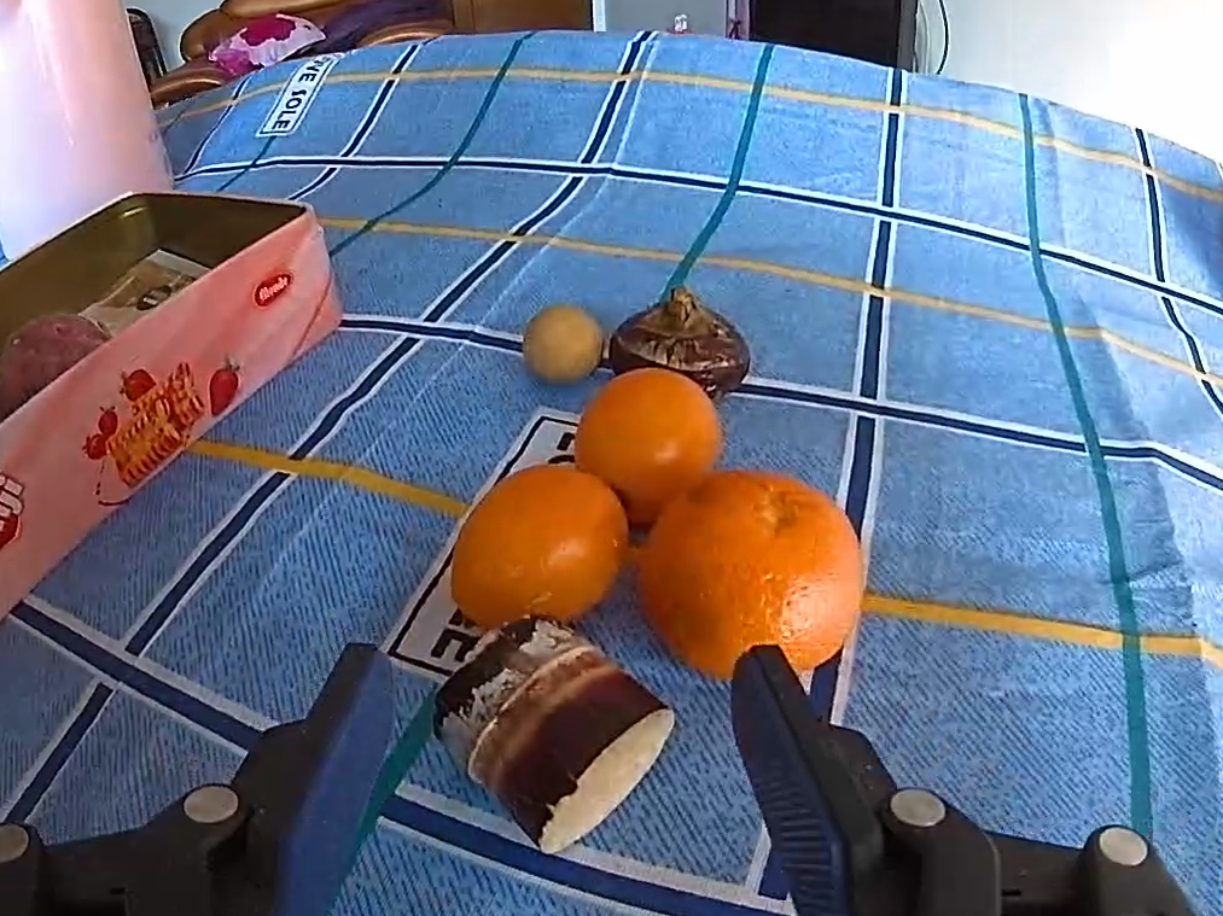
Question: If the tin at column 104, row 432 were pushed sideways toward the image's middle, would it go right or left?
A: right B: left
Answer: A: right

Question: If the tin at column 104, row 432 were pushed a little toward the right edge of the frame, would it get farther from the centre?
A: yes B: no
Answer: B: no

